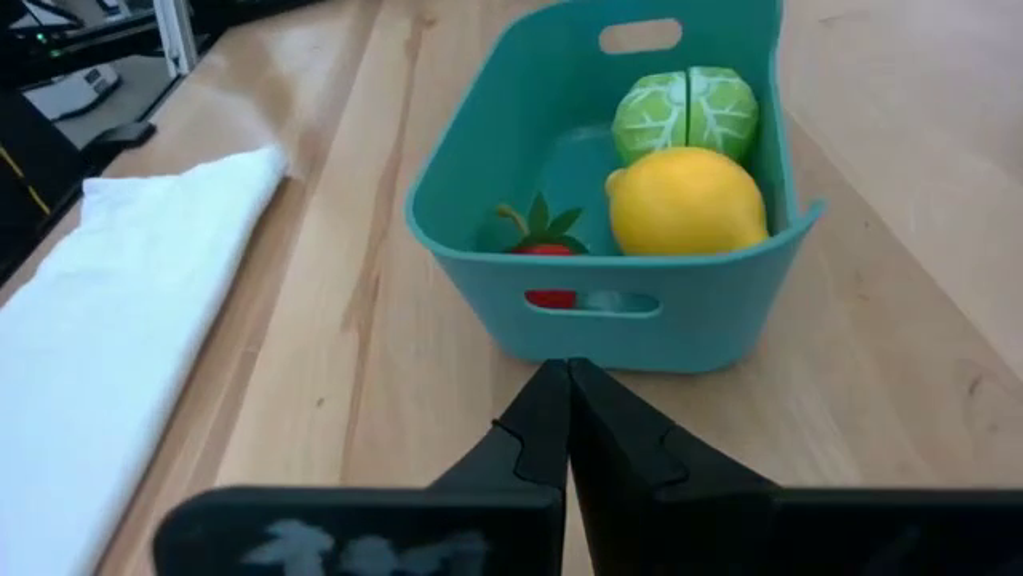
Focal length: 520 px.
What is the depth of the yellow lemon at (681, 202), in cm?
15.2
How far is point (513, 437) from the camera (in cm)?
6.9
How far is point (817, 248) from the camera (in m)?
0.181
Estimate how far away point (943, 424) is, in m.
0.133
